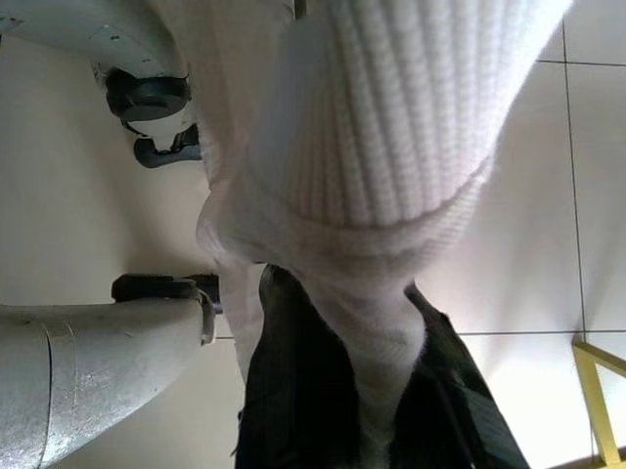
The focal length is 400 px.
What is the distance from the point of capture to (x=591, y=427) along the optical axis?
26.76 inches

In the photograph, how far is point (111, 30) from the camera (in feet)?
0.831

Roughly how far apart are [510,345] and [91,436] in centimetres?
68.3

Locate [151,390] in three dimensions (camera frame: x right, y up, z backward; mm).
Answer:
(-107, -106, -259)

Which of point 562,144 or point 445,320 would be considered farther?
point 562,144

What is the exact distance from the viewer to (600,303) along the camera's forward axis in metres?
0.695

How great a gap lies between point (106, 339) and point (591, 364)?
780 millimetres

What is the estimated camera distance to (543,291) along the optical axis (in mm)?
698

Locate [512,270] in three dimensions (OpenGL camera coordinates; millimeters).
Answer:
(355, -73, -701)

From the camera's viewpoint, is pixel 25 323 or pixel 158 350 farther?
pixel 158 350

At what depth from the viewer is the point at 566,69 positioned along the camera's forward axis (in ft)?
2.264

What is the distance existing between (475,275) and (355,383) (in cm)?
70.3

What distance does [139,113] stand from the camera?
15.21 inches

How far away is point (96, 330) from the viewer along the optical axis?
22.3 centimetres

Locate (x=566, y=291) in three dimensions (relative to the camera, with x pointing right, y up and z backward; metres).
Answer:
(0.451, -0.111, -0.697)

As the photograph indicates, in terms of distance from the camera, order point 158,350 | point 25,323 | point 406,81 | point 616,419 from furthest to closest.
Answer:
1. point 616,419
2. point 158,350
3. point 25,323
4. point 406,81

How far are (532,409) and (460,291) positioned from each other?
24.0cm

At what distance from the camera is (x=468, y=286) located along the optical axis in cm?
70.1

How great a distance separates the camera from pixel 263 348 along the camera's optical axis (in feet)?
0.214

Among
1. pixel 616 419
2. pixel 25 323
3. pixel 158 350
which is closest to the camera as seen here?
pixel 25 323

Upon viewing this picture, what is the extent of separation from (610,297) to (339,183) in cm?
83.2

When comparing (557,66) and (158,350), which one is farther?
(557,66)

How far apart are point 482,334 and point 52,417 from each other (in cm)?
67.5
